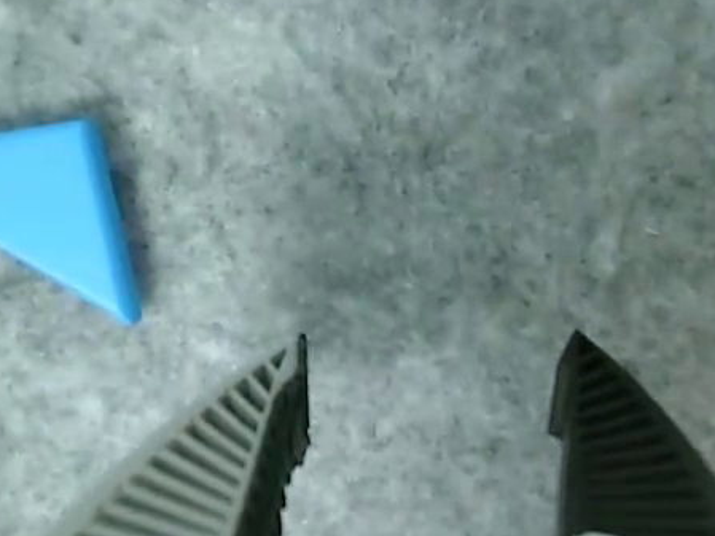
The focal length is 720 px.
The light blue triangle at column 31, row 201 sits 0.114 metres from the camera.
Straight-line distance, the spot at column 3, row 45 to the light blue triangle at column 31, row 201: 0.025 metres.
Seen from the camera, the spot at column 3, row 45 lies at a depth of 0.115 metres.
